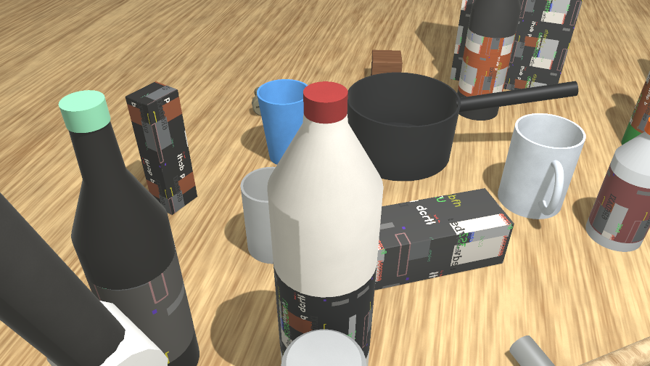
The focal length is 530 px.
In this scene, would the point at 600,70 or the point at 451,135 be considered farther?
the point at 600,70

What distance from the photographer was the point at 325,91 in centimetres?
35.9

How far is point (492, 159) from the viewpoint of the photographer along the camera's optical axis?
83.8cm

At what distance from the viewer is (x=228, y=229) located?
70.9 cm

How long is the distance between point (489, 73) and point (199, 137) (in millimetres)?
490

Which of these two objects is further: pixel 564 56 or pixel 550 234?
pixel 564 56

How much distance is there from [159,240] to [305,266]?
122 mm

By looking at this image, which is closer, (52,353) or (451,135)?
(52,353)

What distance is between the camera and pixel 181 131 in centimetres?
69.0

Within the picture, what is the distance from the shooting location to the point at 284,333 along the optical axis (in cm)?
47.7

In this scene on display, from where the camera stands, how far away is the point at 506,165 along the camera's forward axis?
72.7 centimetres

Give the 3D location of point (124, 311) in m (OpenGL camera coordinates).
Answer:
(-0.168, -0.108, -0.447)

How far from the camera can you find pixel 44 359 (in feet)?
1.808

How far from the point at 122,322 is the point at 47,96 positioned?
29.79 inches

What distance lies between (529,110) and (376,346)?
1.929 feet

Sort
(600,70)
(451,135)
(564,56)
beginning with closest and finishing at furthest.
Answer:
1. (451,135)
2. (564,56)
3. (600,70)

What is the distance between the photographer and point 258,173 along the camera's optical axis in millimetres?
650

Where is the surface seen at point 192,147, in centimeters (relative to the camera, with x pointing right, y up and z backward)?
(-21.4, 5.7, -86.3)

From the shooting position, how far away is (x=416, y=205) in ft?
2.111

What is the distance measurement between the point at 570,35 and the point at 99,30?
1.015m

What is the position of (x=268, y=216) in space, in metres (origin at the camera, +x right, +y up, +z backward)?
(-0.065, -0.039, -0.612)

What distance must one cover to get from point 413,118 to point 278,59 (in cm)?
36.9

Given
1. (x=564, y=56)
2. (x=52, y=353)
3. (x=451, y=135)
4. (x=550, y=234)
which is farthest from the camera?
(x=564, y=56)
